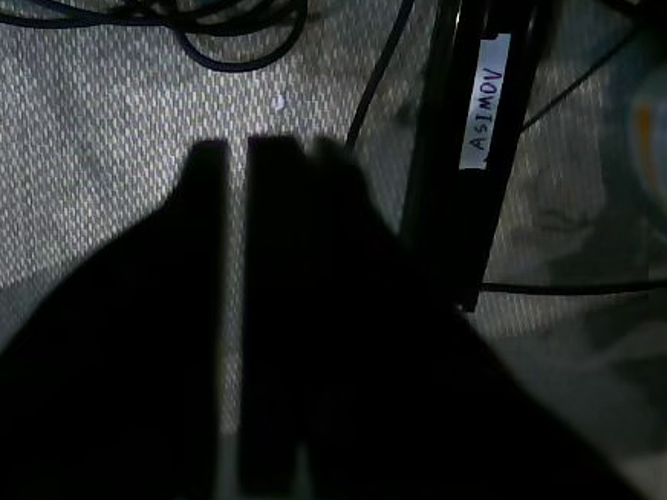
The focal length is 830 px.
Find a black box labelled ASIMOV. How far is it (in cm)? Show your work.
Location: (494, 104)
Opposite edges: (426, 79), (527, 107)
Apparent size = sqrt((527 - 426)**2 + (107 - 79)**2) = 105 px
Real size ~ 7.8 cm
Distance = focal length * real size / apparent size = 830 * 7.8 / 105 = 61.7 cm
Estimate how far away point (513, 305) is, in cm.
81.2
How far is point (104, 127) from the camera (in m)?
0.70
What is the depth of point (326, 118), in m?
0.70
